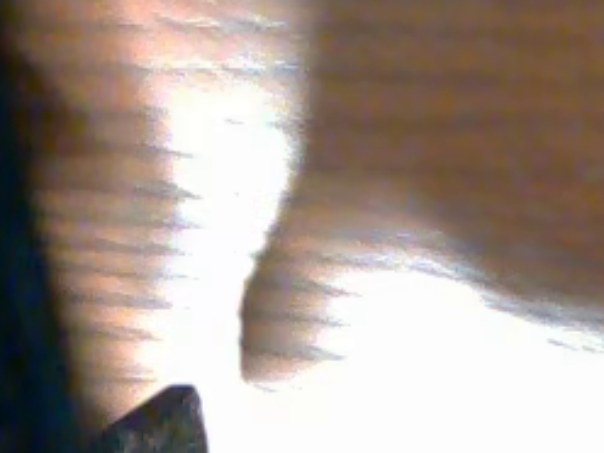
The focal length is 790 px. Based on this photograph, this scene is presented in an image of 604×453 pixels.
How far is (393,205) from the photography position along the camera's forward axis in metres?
0.10

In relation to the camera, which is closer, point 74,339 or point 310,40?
point 310,40

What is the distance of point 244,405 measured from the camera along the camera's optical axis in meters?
0.11

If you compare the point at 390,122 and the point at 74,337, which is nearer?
the point at 390,122

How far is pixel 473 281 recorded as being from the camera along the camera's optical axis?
0.10 m

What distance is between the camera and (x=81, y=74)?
104 mm

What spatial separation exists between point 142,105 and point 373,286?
0.04m

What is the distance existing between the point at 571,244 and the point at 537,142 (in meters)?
0.01

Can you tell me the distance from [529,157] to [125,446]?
53 mm

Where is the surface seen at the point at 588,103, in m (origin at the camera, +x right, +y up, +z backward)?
(0.033, 0.014, -0.087)

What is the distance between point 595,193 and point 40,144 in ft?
0.23

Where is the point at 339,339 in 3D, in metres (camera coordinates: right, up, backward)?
(0.005, -0.015, -0.106)

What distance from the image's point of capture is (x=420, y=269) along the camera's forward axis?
100mm

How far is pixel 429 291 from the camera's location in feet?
0.33

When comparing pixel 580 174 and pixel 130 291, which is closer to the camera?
pixel 580 174

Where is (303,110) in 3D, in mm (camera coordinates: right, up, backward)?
(0, 14, -97)

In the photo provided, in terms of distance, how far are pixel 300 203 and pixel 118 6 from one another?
32mm

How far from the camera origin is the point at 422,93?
92 millimetres

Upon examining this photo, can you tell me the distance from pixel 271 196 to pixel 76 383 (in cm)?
4.0

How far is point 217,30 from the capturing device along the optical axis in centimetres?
9.7

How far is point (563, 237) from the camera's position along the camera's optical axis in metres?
0.09
